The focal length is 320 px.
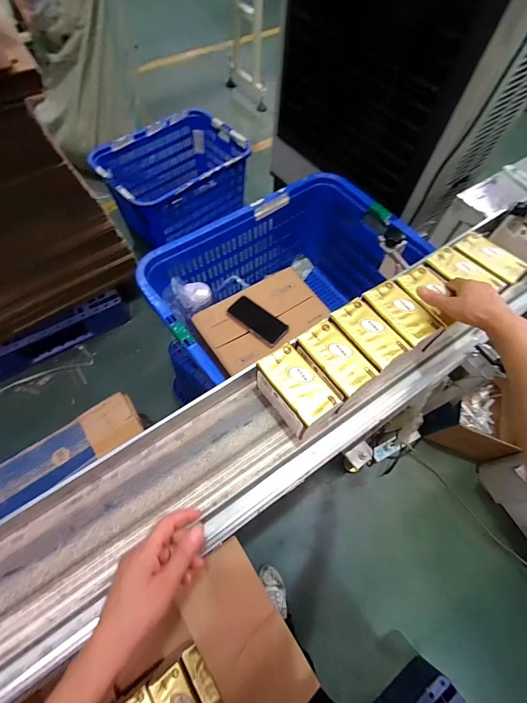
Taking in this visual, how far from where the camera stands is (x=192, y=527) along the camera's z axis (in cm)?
32.5

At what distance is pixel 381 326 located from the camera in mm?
492

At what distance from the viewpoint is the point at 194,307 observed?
0.875 m

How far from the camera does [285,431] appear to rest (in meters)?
0.500

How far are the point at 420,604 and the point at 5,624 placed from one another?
124.9 centimetres

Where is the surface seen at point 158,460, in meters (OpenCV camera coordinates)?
(-0.157, 0.163, 0.475)

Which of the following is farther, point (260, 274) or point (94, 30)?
point (94, 30)

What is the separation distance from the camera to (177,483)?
46.0 centimetres

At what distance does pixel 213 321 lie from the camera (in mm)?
846

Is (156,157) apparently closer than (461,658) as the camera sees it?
No

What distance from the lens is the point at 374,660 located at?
1.012 meters

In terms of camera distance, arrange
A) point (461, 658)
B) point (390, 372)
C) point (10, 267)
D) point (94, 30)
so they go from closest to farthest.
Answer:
point (390, 372)
point (461, 658)
point (10, 267)
point (94, 30)

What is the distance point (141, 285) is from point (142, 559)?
664 millimetres

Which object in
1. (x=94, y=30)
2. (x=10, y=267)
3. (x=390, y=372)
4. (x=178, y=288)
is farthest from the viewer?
(x=94, y=30)

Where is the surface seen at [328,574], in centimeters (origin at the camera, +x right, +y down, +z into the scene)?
(24.0, 80.9, 113.0)

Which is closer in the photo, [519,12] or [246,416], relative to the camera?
[246,416]

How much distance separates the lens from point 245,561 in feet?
1.683

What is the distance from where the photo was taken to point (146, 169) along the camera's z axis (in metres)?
1.875

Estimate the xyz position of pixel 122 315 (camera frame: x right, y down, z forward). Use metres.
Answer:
(-0.675, -0.171, 1.548)

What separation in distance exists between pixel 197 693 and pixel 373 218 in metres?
1.175

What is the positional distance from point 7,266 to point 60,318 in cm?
28.2

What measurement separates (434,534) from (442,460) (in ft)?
0.919

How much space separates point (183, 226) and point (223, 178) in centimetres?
33.1
